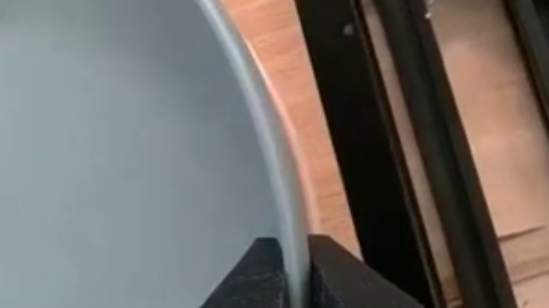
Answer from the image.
closer to viewer point [2, 123] vs point [472, 21] ... Point [2, 123]
point [297, 95] depth (from camera) ... 15.1 cm
direct distance point [297, 95]–point [114, 186] ... 5.1 cm
lens-to-point [80, 227] distance ... 13.6 cm
measured depth of point [540, 175] ... 27.8 cm
depth difference (point [114, 186] farther than point [279, 264]) ... 4.2 cm
